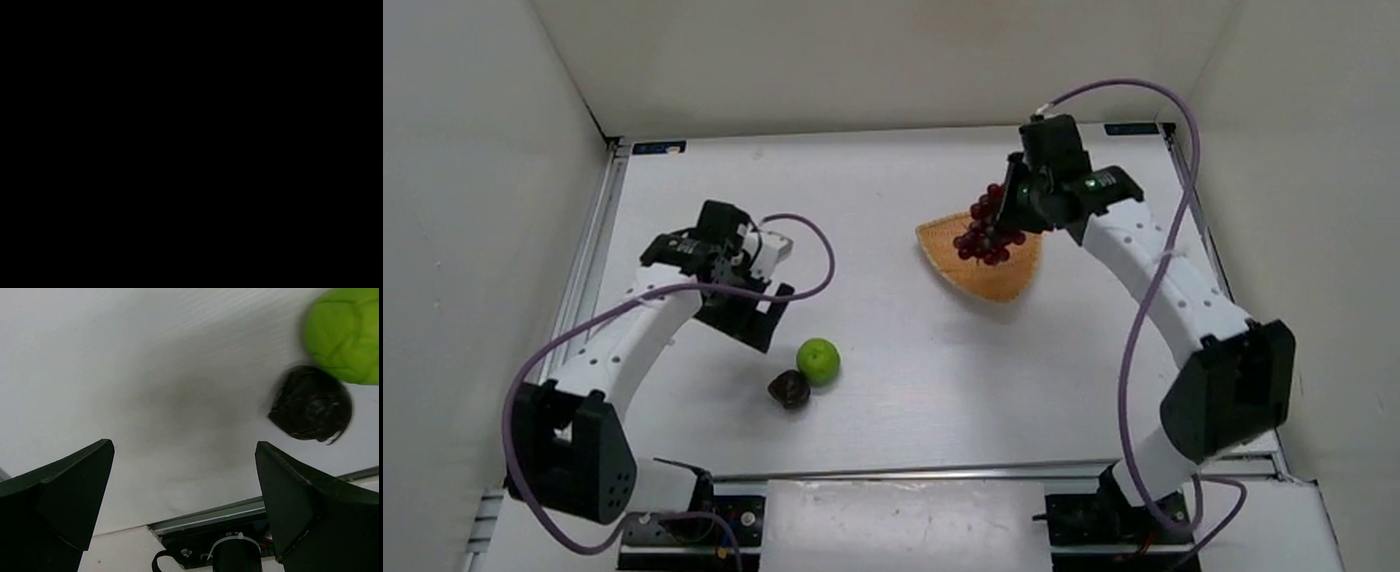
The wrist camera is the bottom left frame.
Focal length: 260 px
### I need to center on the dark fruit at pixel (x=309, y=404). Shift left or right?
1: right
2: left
1: right

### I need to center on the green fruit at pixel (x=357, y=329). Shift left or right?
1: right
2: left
1: right

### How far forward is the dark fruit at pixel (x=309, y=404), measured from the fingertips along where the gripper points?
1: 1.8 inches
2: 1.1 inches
1: 1.8 inches

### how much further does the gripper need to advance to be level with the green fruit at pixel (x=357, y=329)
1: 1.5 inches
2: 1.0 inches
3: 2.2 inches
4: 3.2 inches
3: 2.2 inches

